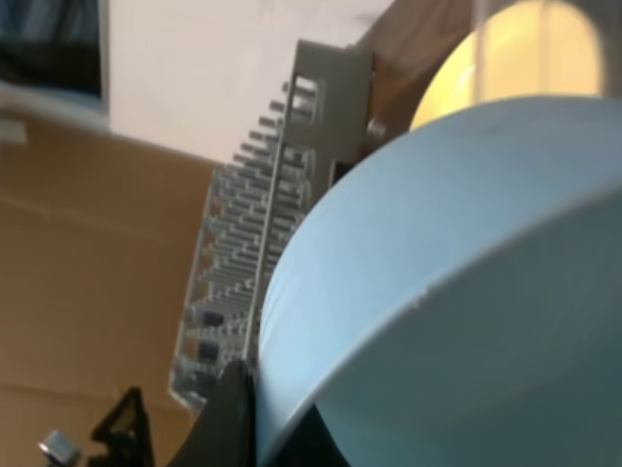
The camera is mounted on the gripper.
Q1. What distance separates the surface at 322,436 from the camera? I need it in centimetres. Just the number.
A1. 6

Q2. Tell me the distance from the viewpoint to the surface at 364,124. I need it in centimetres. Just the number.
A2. 59

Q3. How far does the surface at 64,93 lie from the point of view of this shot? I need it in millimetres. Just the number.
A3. 1052

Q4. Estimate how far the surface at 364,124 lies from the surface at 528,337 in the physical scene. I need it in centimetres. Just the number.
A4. 47

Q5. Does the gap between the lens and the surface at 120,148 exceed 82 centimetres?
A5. yes

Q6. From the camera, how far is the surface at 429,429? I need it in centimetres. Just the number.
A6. 15

